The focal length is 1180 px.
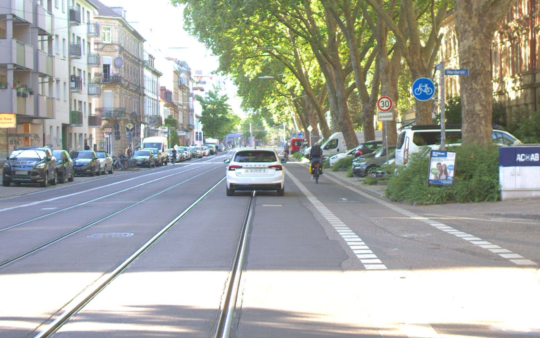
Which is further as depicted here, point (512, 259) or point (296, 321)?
point (512, 259)

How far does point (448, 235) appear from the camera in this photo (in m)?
19.3

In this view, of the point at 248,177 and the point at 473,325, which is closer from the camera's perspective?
the point at 473,325

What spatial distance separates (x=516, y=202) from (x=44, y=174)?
2500cm

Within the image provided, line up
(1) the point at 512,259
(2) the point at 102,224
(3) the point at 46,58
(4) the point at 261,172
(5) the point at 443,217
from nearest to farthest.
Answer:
(1) the point at 512,259, (2) the point at 102,224, (5) the point at 443,217, (4) the point at 261,172, (3) the point at 46,58

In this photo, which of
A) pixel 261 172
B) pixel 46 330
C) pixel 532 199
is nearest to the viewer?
pixel 46 330

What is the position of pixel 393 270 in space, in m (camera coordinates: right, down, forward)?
(1.49, 1.21, 14.28)

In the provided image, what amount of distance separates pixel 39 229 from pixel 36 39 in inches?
2046

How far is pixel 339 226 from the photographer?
21807mm

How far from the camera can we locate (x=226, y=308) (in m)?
11.1

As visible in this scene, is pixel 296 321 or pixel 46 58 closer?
pixel 296 321

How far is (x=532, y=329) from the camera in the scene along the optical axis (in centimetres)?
1006

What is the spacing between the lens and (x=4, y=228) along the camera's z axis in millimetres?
21854

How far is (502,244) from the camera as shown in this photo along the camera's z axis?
17.5m

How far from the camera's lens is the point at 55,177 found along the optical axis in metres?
49.2

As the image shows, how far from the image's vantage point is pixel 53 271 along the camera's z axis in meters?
14.2

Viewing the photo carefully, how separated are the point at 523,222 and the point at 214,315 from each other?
13.9 metres

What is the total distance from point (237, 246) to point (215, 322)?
7587 millimetres

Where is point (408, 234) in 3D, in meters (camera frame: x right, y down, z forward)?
(2.30, 1.09, 19.61)

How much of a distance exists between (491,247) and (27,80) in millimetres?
53086

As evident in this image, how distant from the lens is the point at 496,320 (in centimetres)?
1055

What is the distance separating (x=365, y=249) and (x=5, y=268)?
5106 millimetres

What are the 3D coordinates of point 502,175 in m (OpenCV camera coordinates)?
(5.91, 0.18, 30.14)
